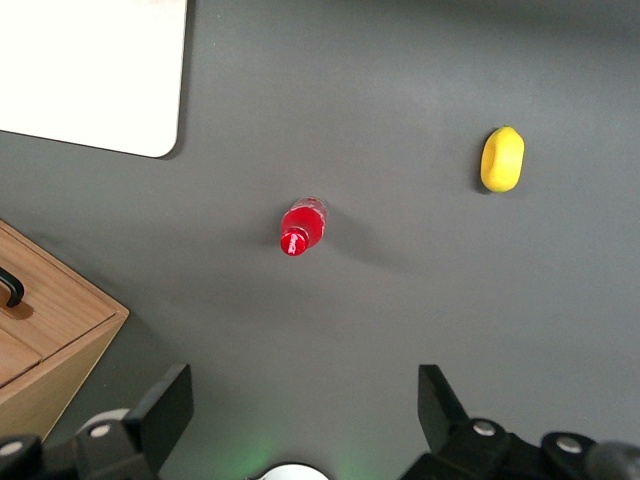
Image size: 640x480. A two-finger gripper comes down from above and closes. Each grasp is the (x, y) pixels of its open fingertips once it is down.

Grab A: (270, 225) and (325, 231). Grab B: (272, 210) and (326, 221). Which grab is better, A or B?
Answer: A

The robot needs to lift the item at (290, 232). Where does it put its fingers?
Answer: [[267, 231], [328, 238]]

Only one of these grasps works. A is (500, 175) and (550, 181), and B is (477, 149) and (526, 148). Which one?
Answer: B

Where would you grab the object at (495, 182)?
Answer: [[466, 162], [531, 158]]

